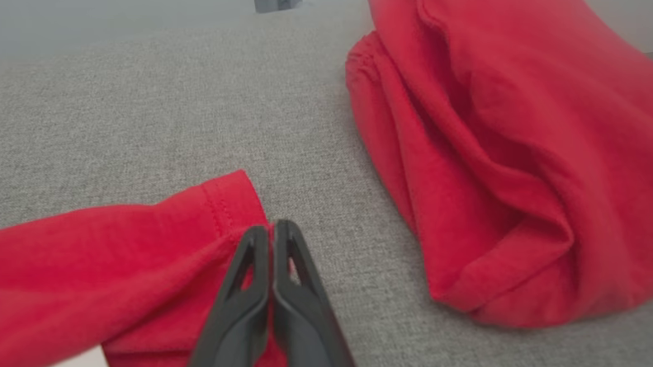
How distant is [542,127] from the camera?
0.13m

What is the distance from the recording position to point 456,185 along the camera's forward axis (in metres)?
0.14

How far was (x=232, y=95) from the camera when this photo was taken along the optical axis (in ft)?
0.71

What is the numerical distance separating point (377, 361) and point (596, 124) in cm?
9.6

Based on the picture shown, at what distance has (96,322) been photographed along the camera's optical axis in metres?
0.11

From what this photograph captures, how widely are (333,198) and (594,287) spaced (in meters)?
0.09

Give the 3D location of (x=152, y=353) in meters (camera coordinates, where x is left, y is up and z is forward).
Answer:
(0.050, -0.050, 0.111)

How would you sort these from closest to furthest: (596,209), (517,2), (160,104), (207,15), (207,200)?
(596,209) < (207,200) < (517,2) < (160,104) < (207,15)

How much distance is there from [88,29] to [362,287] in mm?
568

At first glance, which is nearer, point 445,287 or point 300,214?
point 445,287

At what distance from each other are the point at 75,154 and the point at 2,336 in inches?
4.11

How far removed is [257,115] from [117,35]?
452mm

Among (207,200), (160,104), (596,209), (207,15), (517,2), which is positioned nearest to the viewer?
(596,209)

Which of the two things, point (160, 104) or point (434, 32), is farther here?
point (160, 104)

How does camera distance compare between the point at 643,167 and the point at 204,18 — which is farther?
the point at 204,18

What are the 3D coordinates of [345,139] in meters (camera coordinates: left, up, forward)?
(-0.008, 0.020, 0.189)

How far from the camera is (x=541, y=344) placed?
0.13 meters

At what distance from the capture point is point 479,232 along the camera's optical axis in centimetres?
13.4

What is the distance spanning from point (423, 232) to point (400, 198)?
0.068 feet

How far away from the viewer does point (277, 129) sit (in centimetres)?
19.4

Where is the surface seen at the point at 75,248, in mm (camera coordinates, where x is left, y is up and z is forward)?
(86, -22, 129)

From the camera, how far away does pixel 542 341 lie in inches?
5.09

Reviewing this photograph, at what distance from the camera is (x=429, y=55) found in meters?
0.16
